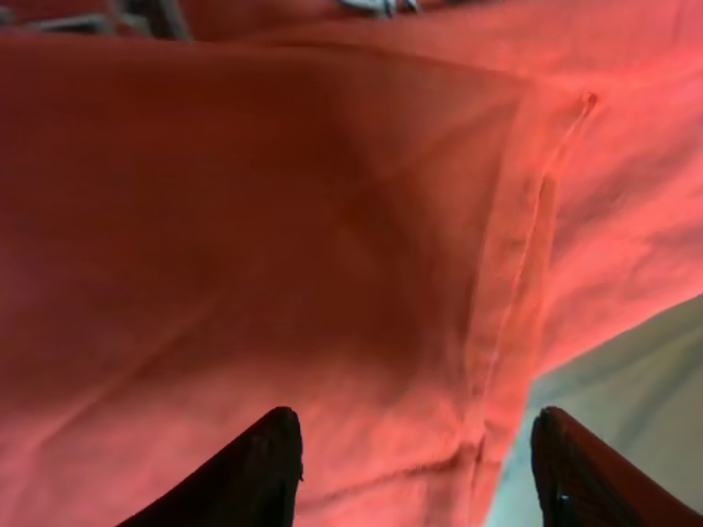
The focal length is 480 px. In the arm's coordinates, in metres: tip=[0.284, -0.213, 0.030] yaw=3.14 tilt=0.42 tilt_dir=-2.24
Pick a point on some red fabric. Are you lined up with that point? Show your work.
Red fabric: pixel (240, 220)
Where the gripper would land: (381, 372)
Error right in the picture ≈ -0.035 m
Error up in the picture ≈ 0.042 m
Picture right, in the arm's axes = (cos(yaw), sin(yaw)) = (cos(3.14), sin(3.14)) = (-1.000, 0.002)
Picture up, in the arm's axes = (-sin(yaw), cos(yaw)) = (-0.002, -1.000)
Move = error right * picture right + error up * picture up = -0.035 * (-1.000, 0.002) + 0.042 * (-0.002, -1.000) = (0.035, -0.042) m
New position = tip + move = (0.284, -0.213) + (0.035, -0.042) = (0.319, -0.255) m
Length of the move = sqrt(0.035^2 + (-0.042)^2) = 0.055 m
Lined up (within 0.02 m)? 0.055 >= 0.02, so no
